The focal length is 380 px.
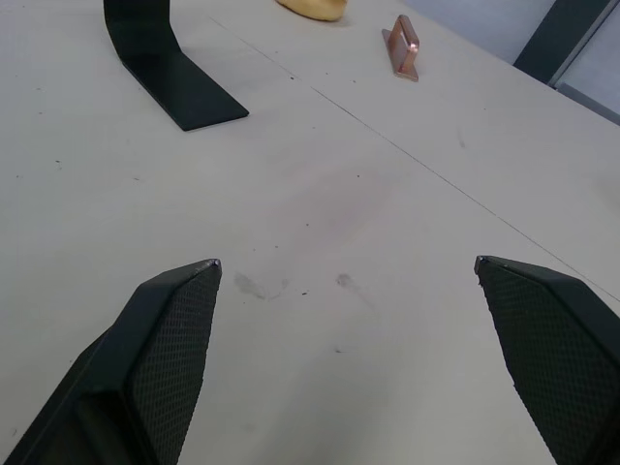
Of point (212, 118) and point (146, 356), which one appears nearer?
point (146, 356)

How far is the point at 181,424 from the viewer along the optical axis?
73mm

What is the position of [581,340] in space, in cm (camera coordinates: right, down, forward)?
(4.6, 1.9, 6.4)

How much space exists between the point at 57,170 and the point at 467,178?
0.955 ft

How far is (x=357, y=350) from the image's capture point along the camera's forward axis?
175mm

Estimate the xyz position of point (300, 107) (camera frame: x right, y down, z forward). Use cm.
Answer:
(-0.7, -10.3, 31.9)

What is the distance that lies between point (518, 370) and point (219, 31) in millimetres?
391

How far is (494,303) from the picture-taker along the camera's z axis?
0.10m

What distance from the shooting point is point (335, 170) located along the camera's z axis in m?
0.27

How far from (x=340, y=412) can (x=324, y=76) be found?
316 mm

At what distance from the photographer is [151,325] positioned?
65 millimetres

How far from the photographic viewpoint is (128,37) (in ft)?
0.96

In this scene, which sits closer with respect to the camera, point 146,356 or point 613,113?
point 146,356

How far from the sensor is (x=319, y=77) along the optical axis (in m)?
0.37

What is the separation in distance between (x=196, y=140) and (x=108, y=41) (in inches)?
5.44

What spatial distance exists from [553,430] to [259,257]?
149mm

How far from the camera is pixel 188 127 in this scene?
0.26m

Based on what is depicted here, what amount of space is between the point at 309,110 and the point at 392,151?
7.7 centimetres

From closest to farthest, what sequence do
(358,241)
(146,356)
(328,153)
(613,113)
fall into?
(146,356) → (358,241) → (328,153) → (613,113)

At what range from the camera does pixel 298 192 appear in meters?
0.24

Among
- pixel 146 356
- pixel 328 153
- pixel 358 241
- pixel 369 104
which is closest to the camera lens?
pixel 146 356

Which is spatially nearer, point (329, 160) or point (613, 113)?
point (329, 160)

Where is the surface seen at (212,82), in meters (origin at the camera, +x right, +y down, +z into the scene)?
(-0.076, -0.117, 0.301)
